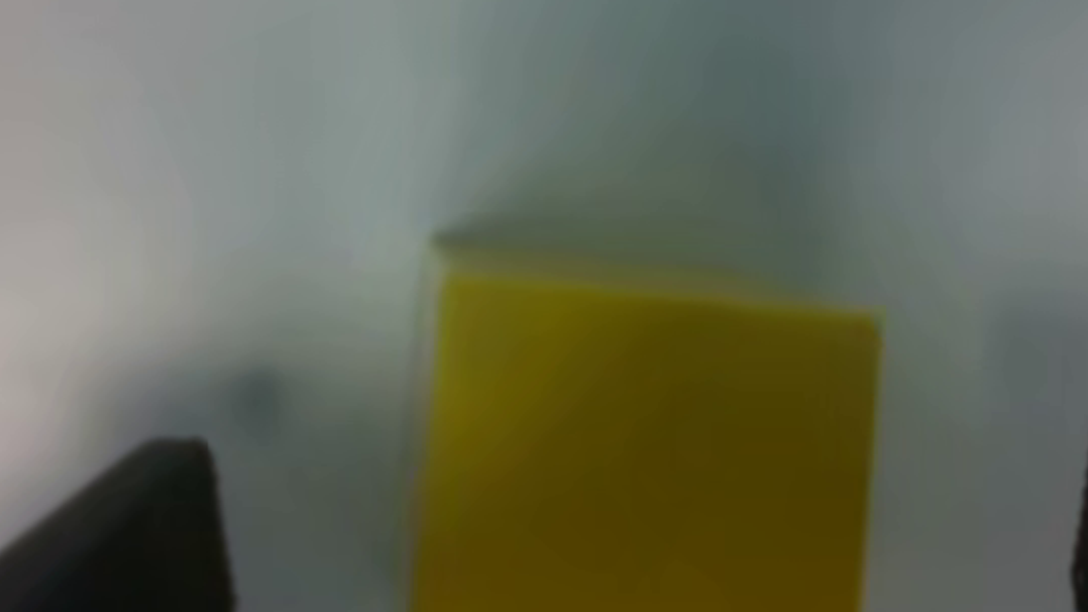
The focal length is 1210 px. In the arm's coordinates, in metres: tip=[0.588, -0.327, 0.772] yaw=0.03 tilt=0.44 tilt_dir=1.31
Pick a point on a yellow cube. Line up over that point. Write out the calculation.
Yellow cube: at (646, 467)
Where the gripper would land: (638, 495)
Gap right in the image: about -0.003 m
Gap up in the image: about 0.007 m
Image right, in the arm's axes = (cos(yaw), sin(yaw)) = (cos(0.03), sin(0.03)) = (1.000, 0.030)
Image up, in the arm's axes = (-sin(yaw), cos(yaw)) = (-0.030, 1.000)
Move = gap right * image right + gap up * image up = -0.003 * (1.000, 0.030) + 0.007 * (-0.030, 1.000) = (-0.003, 0.007) m
Target = tip + move = (0.588, -0.327) + (-0.003, 0.007) = (0.585, -0.320) m
Distance to move = sqrt((-0.003)^2 + 0.007^2) = 0.008 m
Lined up to begin with (within 0.02 m)? 0.008 < 0.02, so yes
